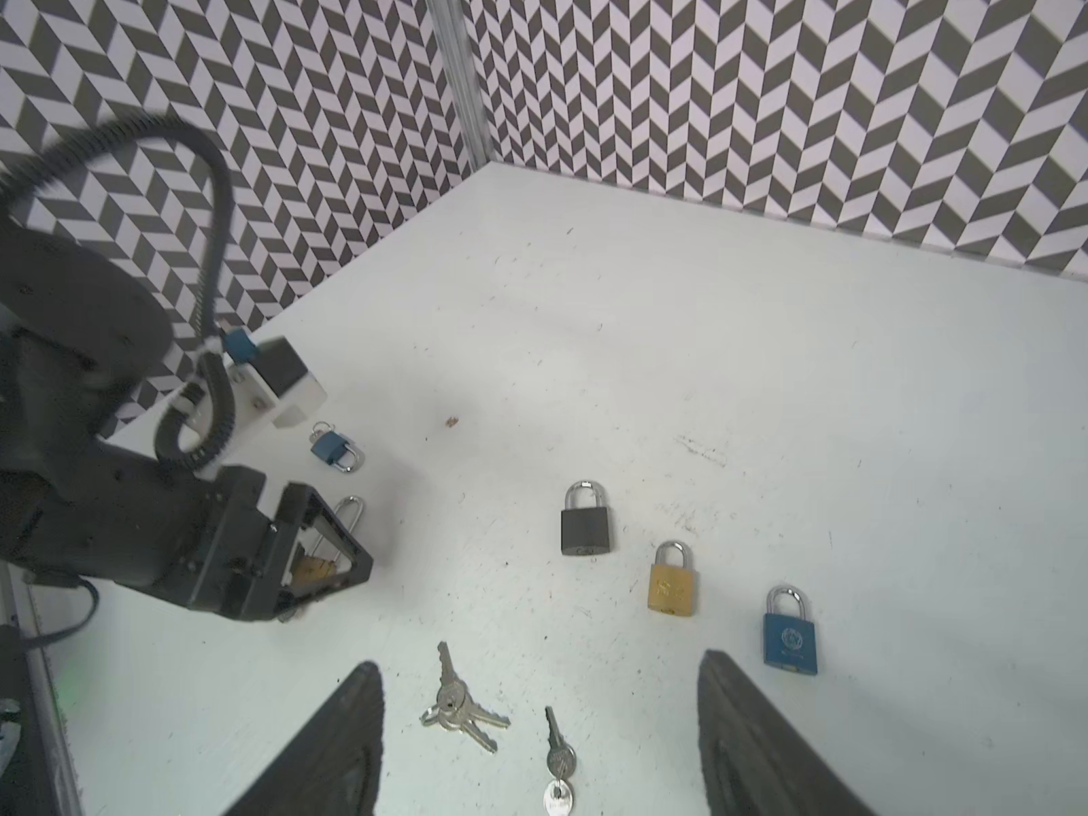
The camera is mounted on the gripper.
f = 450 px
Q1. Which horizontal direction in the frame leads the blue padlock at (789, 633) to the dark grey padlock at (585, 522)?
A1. left

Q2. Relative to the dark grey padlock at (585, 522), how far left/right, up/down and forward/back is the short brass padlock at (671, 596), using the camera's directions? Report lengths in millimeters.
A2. right: 45 millimetres, down: 33 millimetres, back: 39 millimetres

